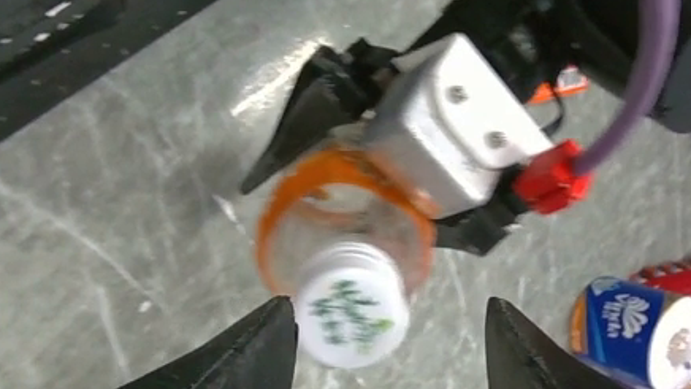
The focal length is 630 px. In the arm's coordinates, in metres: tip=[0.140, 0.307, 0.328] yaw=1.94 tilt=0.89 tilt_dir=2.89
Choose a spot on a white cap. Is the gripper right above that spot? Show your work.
White cap: at (351, 302)
Spot straight below the gripper: (347, 294)
Error right in the image ≈ 0.002 m
Error up in the image ≈ -0.002 m
Image right, in the arm's axes = (cos(yaw), sin(yaw)) = (cos(1.94), sin(1.94)) = (-0.361, 0.933)
Image up, in the arm's axes = (-sin(yaw), cos(yaw)) = (-0.933, -0.361)
Move = error right × image right + error up × image up = 0.002 × (-0.361, 0.933) + (-0.002) × (-0.933, -0.361) = (0.001, 0.003) m
Goal = tip + move = (0.140, 0.307) + (0.001, 0.003) = (0.141, 0.310) m
Length of the move = √(0.001² + 0.003²) = 0.003 m
Lined up (within 0.02 m)? 0.003 < 0.02, so yes
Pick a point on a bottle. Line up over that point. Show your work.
Bottle: at (343, 238)
Spot straight below the gripper: (347, 294)
Error right in the image ≈ 0.011 m
Error up in the image ≈ 0.011 m
Image right, in the arm's axes = (cos(yaw), sin(yaw)) = (cos(1.94), sin(1.94)) = (-0.361, 0.933)
Image up, in the arm's axes = (-sin(yaw), cos(yaw)) = (-0.933, -0.361)
Move = error right × image right + error up × image up = 0.011 × (-0.361, 0.933) + 0.011 × (-0.933, -0.361) = (-0.014, 0.006) m
Goal = tip + move = (0.140, 0.307) + (-0.014, 0.006) = (0.126, 0.313) m
Length of the move = √((-0.014)² + 0.006²) = 0.015 m
Already lined up (within 0.02 m)? 0.015 < 0.02, so yes
